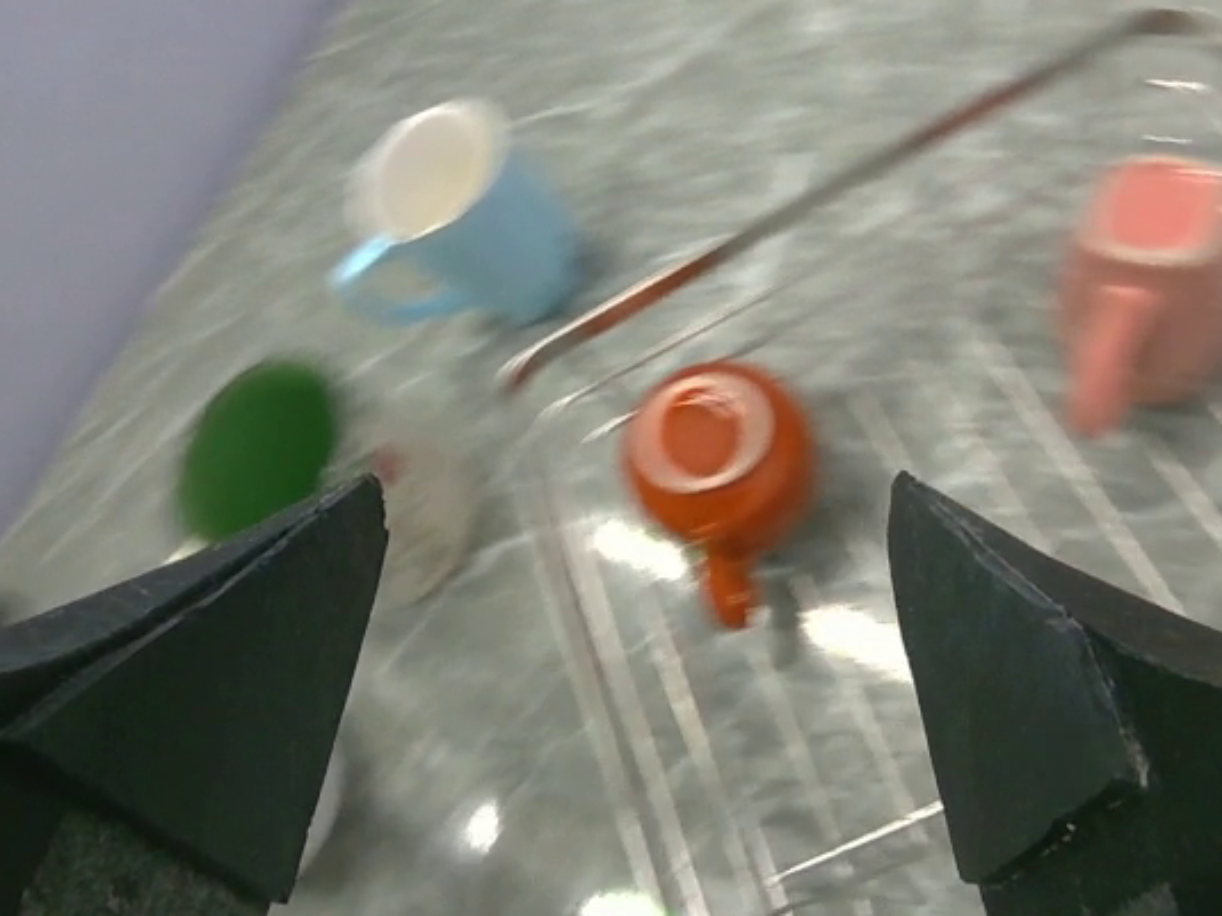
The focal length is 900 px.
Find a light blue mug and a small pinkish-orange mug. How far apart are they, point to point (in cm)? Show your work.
Light blue mug: pixel (457, 161), depth: about 47.9 cm
Small pinkish-orange mug: pixel (1154, 314), depth: about 30.0 cm
Offset in the image plane: about 29.1 cm
Depth offset = 47.9 - 30.0 = 17.9 cm
Total distance = sqrt(offset in the image plane^2 + depth offset^2) = sqrt(29.1^2 + 17.9^2) = 34.2 cm
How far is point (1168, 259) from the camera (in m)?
0.288
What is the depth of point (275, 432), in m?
0.470
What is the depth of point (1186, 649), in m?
0.079
